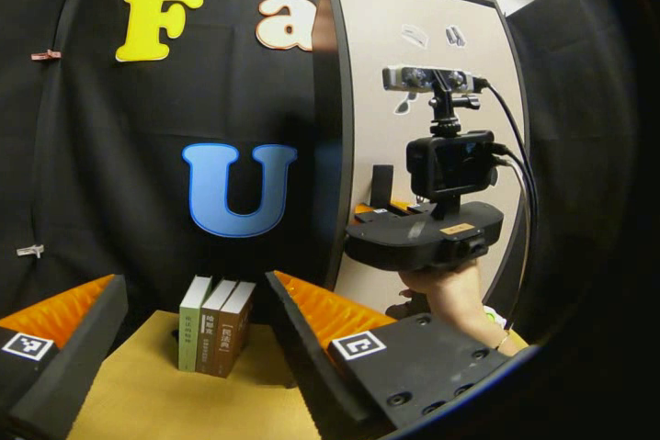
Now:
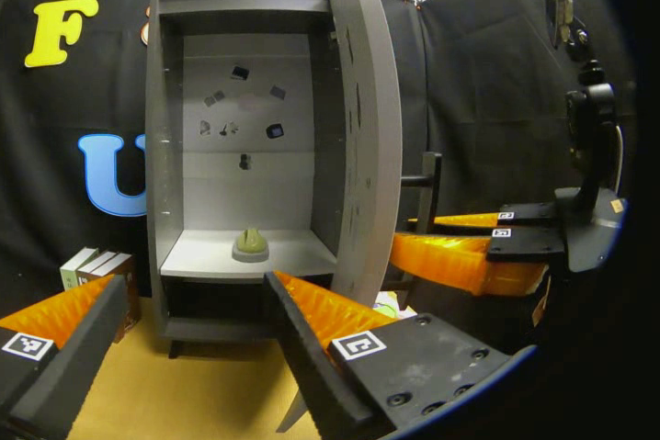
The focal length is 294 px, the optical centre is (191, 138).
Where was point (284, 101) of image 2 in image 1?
hidden
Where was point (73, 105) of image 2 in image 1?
[174, 108]
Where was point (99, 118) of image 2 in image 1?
[208, 124]
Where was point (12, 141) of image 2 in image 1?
[97, 147]
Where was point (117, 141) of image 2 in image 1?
[230, 152]
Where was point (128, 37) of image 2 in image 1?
[241, 34]
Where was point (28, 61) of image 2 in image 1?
[121, 54]
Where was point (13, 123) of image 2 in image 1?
[99, 126]
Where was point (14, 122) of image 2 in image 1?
[101, 125]
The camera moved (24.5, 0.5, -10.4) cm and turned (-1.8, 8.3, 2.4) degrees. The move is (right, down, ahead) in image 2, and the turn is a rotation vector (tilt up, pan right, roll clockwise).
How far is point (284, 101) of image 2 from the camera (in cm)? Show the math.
Match in image 1: hidden, so can't triangulate
Estimated depth ≈ 78.1 cm
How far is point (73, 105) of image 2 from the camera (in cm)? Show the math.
Match in image 1: (174, 108)
Lens distortion: too large to triangulate
Estimated depth ≈ 98.4 cm
